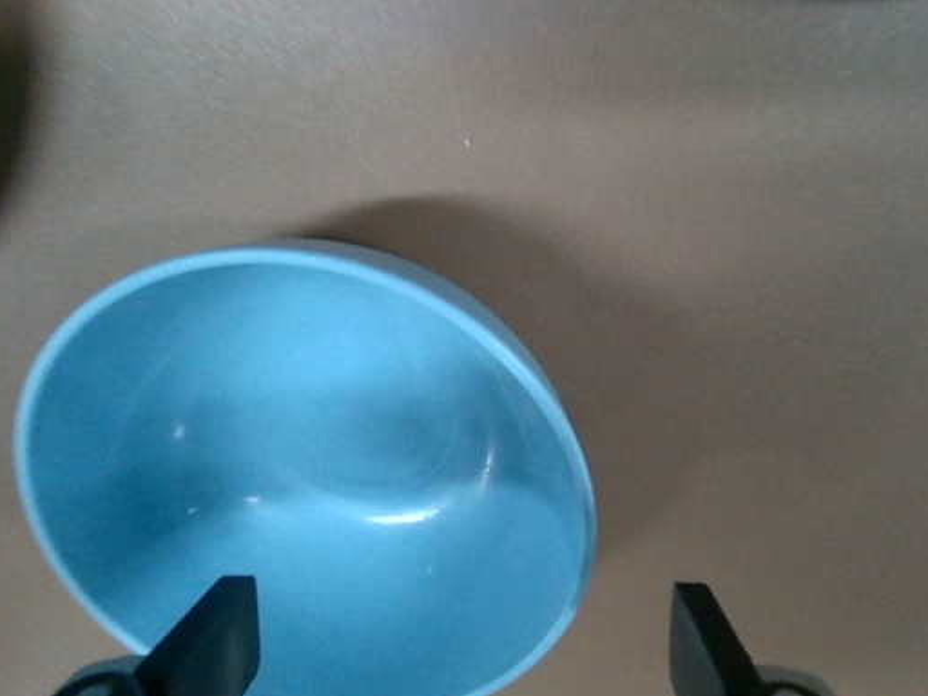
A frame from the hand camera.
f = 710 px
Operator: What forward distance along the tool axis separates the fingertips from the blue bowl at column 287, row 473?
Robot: approx. 1.9 in
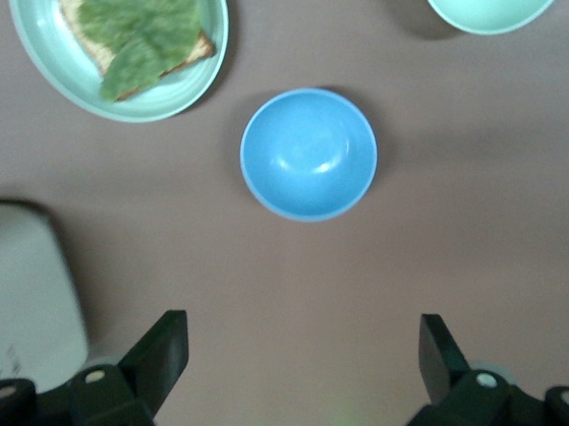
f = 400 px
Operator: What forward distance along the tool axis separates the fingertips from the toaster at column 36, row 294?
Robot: approx. 10.0 in
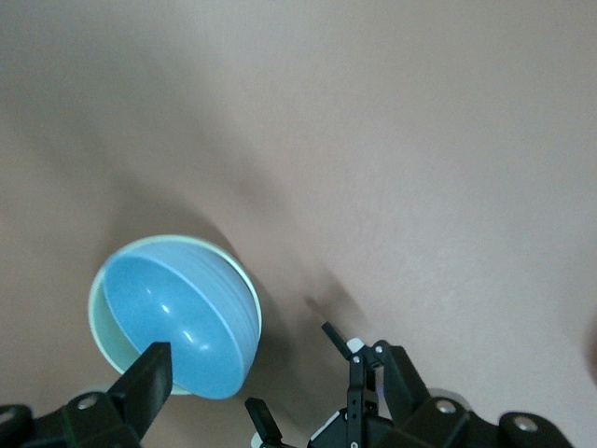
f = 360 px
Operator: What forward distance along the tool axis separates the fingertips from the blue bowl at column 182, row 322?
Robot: approx. 5.1 in
